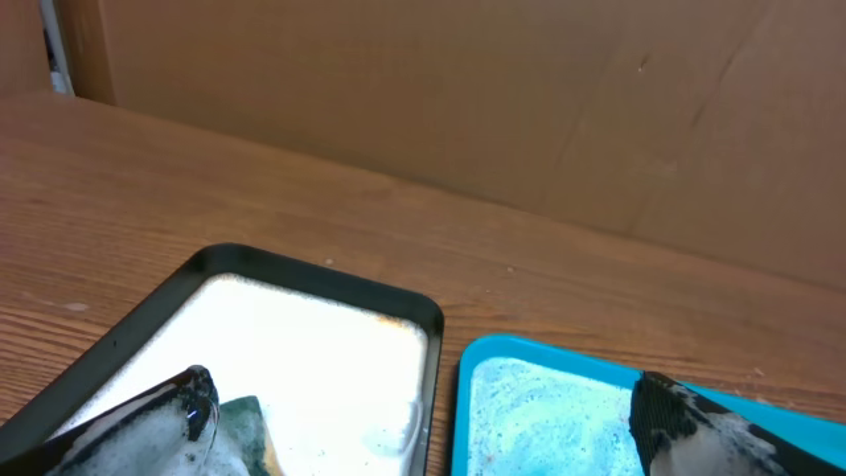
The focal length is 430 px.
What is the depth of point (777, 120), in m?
0.530
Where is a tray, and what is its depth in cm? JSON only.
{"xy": [315, 339], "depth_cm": 30.5}
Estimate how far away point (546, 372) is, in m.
0.343
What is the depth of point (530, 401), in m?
0.313
